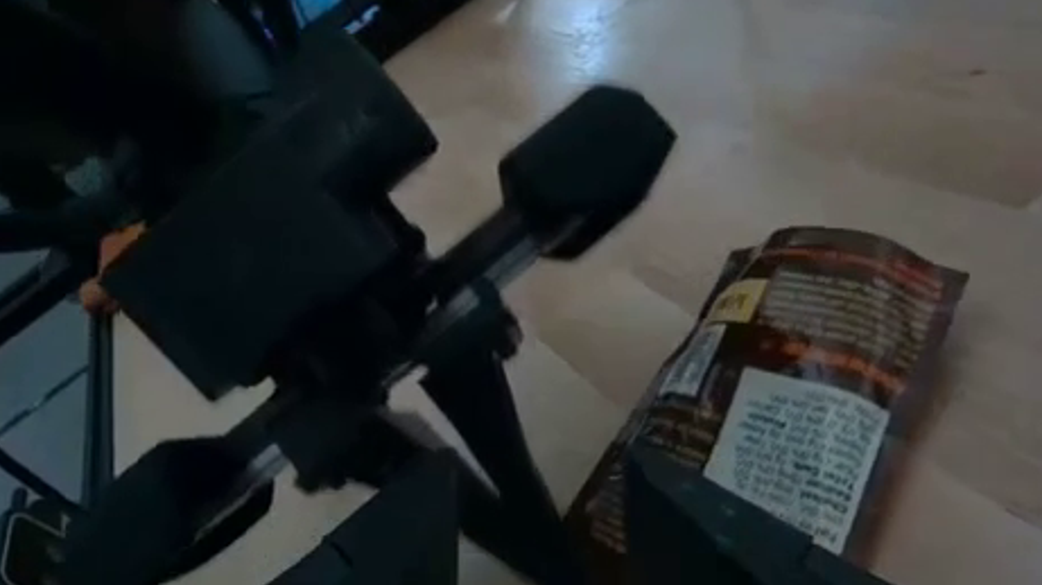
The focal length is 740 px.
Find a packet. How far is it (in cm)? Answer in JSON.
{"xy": [783, 403], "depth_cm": 19.9}
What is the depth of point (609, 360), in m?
0.261
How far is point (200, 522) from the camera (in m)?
0.187
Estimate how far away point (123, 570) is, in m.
0.184
